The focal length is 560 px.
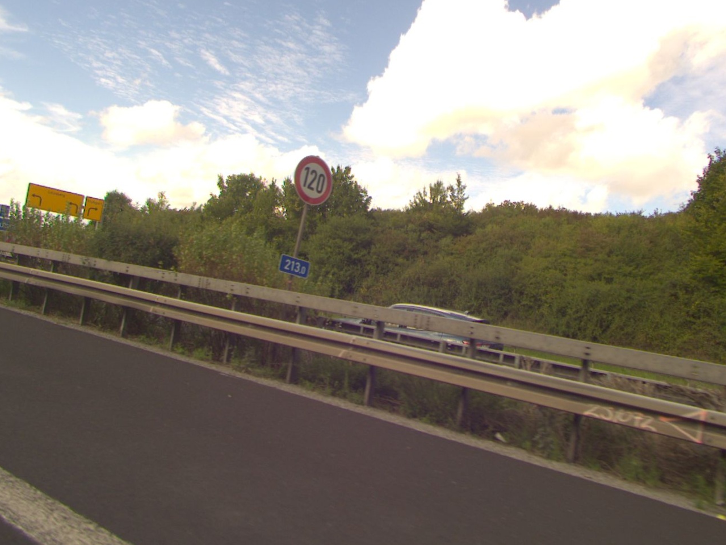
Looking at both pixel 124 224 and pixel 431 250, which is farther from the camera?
pixel 431 250

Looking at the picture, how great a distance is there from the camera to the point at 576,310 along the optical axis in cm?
3054

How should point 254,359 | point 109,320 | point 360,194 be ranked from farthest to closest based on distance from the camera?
point 360,194, point 109,320, point 254,359

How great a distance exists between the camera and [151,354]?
7.94 metres

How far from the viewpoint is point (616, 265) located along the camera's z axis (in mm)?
32163

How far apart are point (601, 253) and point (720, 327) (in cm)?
869

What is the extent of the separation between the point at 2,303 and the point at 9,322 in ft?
12.1

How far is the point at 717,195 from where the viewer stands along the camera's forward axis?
2931 centimetres

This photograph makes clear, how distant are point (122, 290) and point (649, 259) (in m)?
30.7

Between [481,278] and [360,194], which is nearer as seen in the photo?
[481,278]

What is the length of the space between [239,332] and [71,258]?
508 cm

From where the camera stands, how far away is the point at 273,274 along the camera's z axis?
9381 mm

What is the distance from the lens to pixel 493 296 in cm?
3463

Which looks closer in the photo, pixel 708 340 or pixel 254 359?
pixel 254 359

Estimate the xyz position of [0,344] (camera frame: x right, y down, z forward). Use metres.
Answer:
(-4.65, 0.89, 7.53)

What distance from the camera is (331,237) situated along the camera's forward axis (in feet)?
150

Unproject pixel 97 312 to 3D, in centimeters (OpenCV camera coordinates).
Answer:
(-546, 81, 1198)

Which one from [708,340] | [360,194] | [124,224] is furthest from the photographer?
[360,194]

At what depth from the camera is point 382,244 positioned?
144 ft

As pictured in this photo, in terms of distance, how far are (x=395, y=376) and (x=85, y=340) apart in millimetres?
4591

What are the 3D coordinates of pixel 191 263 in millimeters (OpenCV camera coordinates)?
(-2888, -150, 9699)

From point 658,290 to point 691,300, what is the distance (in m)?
1.92

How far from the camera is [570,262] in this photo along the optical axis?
34764mm
